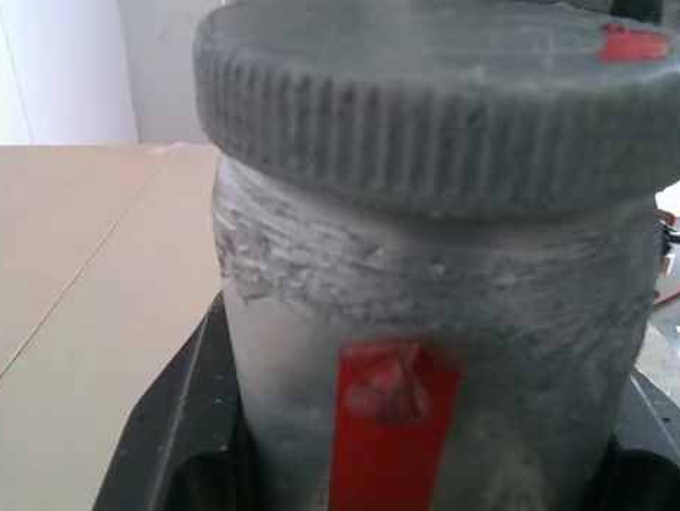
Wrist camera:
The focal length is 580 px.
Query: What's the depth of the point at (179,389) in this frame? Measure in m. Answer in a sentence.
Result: From where the picture was taken, the point at (179,389) is about 0.065 m away.
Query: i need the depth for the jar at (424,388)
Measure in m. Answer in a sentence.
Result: The jar at (424,388) sits 0.059 m from the camera.
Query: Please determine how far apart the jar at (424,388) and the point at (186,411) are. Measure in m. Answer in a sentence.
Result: As the crow flies, the jar at (424,388) to the point at (186,411) is 0.026 m.
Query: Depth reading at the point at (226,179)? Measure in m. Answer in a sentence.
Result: The distance from the camera to the point at (226,179) is 0.060 m.
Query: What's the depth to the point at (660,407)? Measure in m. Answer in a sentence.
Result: The z-distance from the camera to the point at (660,407) is 0.068 m.
